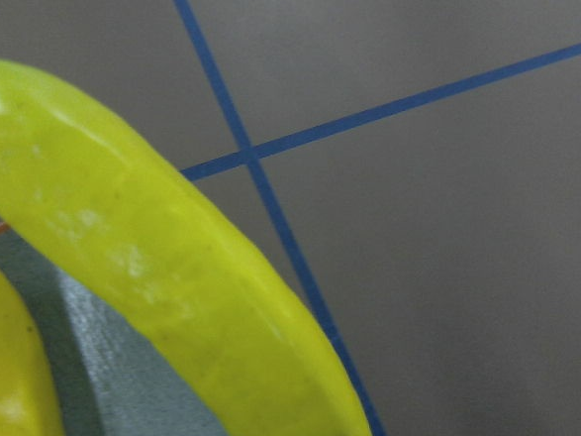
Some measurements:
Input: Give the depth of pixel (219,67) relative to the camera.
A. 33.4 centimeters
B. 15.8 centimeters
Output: A
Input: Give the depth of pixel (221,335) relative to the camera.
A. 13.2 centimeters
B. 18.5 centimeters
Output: A
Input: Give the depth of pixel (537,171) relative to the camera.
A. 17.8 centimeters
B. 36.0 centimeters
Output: B
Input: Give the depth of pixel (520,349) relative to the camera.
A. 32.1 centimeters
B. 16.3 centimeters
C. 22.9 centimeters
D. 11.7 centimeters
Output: A
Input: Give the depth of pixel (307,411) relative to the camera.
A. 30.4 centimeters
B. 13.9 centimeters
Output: B
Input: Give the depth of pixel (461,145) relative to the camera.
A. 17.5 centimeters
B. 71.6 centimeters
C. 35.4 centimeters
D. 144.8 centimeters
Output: C
